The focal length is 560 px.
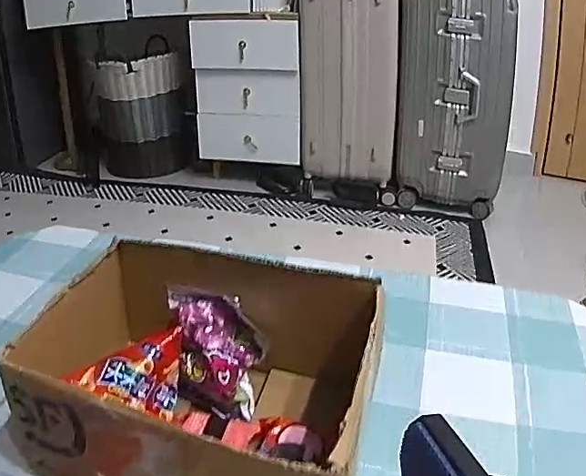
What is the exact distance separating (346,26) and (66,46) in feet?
3.55

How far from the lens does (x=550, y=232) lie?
66.87 inches

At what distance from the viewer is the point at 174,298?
1.270 feet

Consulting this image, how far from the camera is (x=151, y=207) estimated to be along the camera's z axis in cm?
174.8

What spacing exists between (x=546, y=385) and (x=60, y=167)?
2.00m

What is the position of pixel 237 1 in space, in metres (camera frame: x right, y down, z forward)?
(-0.150, -0.732, 1.612)

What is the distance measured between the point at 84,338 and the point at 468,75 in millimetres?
1462

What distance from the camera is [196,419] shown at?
33.4 cm

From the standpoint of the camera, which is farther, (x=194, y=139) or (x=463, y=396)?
(x=194, y=139)

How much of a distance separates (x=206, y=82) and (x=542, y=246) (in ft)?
3.88

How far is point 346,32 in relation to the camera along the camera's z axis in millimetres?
1580

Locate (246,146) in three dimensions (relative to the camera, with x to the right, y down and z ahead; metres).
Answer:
(-0.151, -0.306, 1.837)

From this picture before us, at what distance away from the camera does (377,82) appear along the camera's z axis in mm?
1635

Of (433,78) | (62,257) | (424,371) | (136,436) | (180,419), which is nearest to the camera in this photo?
(136,436)

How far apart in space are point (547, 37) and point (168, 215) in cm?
157.2

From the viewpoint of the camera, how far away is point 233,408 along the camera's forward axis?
0.36 m

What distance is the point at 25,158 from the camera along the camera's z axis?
196.1 cm

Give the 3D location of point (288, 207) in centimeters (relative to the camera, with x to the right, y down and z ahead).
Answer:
(-1.2, -9.4, 176.6)

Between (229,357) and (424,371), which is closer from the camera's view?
(229,357)

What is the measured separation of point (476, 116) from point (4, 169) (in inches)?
68.33

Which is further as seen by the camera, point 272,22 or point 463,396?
point 272,22

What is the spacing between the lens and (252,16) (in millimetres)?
1629

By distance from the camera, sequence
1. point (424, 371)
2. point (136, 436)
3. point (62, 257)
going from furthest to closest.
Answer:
point (62, 257)
point (424, 371)
point (136, 436)
